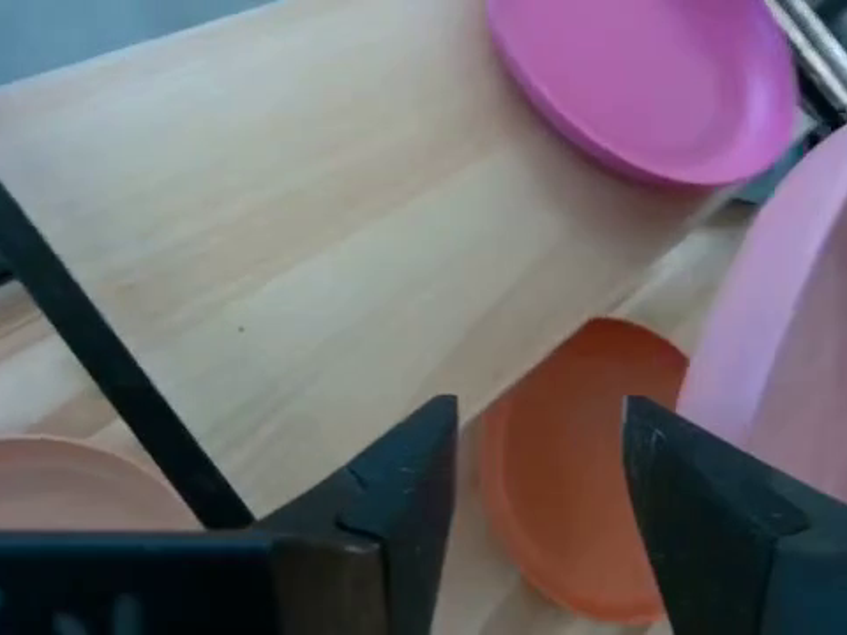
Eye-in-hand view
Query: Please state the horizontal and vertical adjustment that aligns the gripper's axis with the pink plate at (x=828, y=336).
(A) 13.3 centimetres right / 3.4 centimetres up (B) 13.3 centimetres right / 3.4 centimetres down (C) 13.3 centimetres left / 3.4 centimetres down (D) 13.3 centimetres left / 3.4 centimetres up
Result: B
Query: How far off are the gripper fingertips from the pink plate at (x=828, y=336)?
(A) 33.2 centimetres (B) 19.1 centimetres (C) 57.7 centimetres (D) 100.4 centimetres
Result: B
